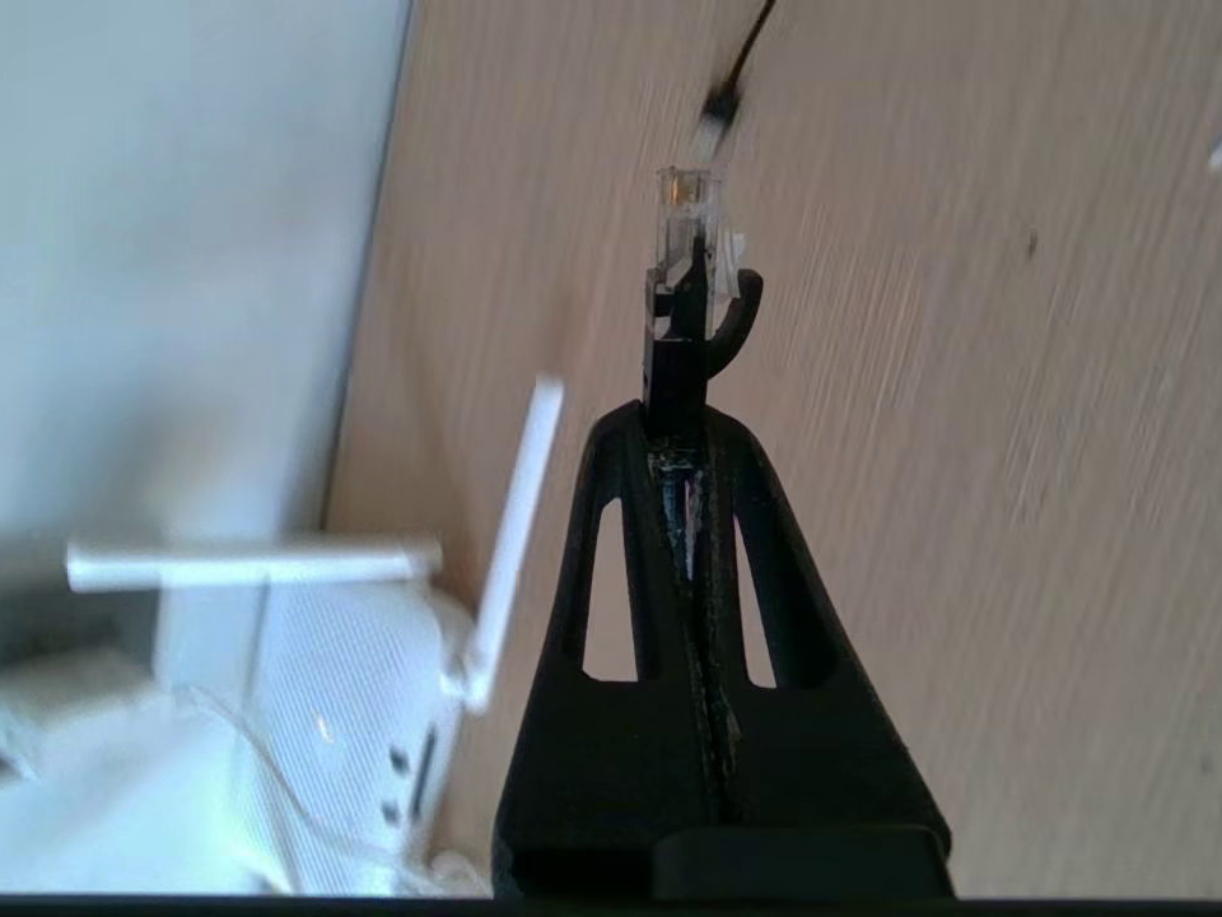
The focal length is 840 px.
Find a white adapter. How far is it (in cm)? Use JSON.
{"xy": [73, 708], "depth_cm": 33.5}
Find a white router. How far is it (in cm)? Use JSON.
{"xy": [378, 657], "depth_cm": 42.9}
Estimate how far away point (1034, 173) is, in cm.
30.8
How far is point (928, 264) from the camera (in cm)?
32.6
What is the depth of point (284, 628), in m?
0.460
